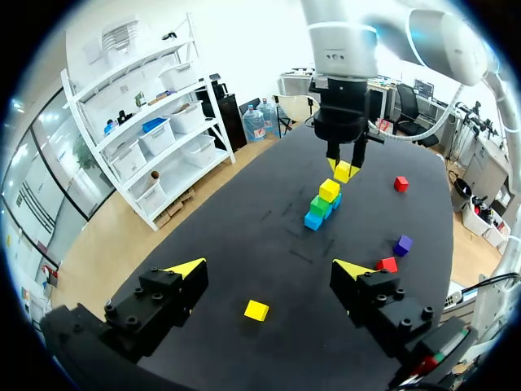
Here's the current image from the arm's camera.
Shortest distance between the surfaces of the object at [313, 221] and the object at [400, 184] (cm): 25.8 centimeters
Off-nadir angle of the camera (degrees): 45°
